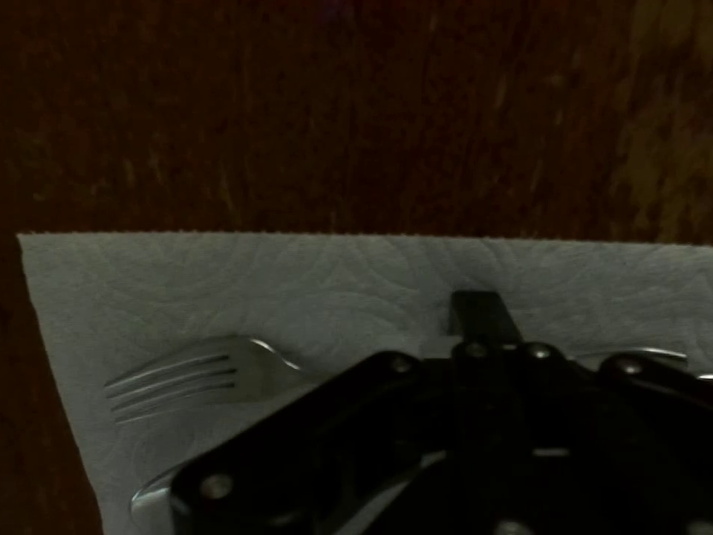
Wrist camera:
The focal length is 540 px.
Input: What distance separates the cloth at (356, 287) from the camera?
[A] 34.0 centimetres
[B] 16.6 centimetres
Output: [B]
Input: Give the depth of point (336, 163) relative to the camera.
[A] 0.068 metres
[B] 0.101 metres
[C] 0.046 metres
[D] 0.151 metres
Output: [D]
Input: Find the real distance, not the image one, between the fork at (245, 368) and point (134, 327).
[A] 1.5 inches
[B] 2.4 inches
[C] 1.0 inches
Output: [A]
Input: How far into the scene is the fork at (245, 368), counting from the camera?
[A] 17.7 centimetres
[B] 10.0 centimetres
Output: [A]
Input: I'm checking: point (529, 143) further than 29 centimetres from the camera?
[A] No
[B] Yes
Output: [A]
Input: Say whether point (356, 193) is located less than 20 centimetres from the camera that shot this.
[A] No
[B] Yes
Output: [B]
